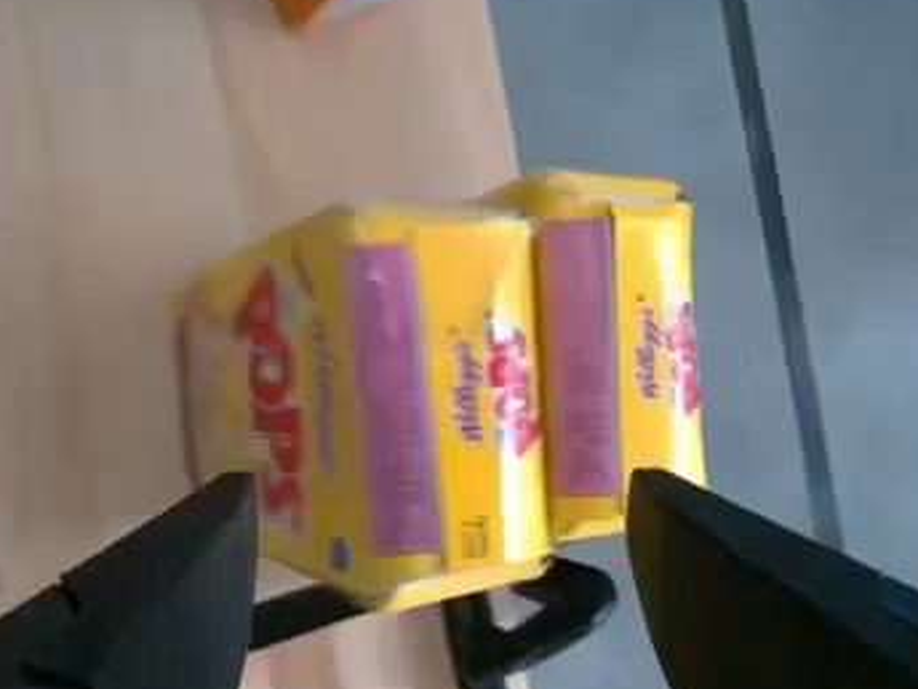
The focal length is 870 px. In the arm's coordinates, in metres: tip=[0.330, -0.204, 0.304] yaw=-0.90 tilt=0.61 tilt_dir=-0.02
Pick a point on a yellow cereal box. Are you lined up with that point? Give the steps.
Yellow cereal box: at (358, 343)
Going straight down, the gripper lands at: (180, 466)
Gap right in the picture: about 0.006 m
Gap up in the picture: about 0.025 m
Picture right, in the arm's axes = (cos(yaw), sin(yaw)) = (cos(-0.90), sin(-0.90)) = (0.622, -0.783)
Picture up, in the arm's axes = (-sin(yaw), cos(yaw)) = (0.783, 0.622)
Move = gap right * picture right + gap up * picture up = 0.006 * (0.622, -0.783) + 0.025 * (0.783, 0.622) = (0.023, 0.011) m
New position = tip + move = (0.330, -0.204) + (0.023, 0.011) = (0.353, -0.193) m
Distance to move = sqrt(0.023^2 + 0.011^2) = 0.025 m
Lined up (within 0.02 m)? 0.025 >= 0.02, so no
